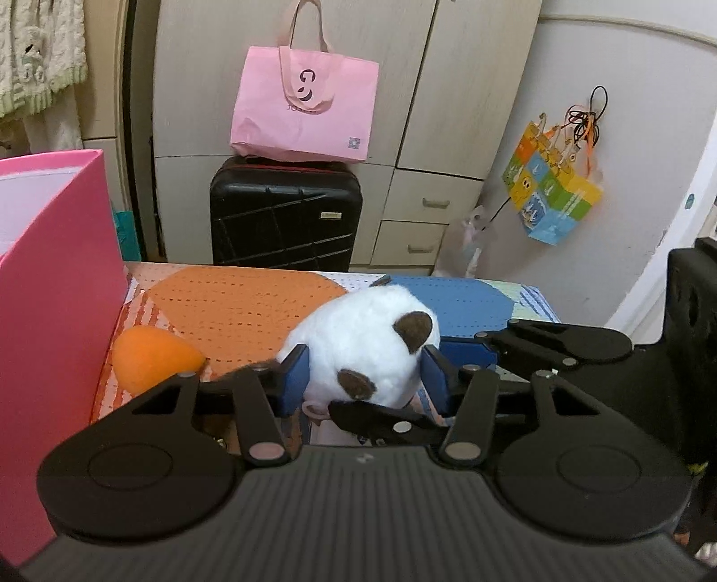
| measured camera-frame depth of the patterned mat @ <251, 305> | 0.233 metres. |
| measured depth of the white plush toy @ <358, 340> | 0.147 metres. |
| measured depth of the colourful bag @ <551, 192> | 0.651 metres. |
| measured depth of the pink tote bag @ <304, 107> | 0.672 metres. |
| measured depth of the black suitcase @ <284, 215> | 0.719 metres. |
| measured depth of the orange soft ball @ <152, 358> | 0.145 metres. |
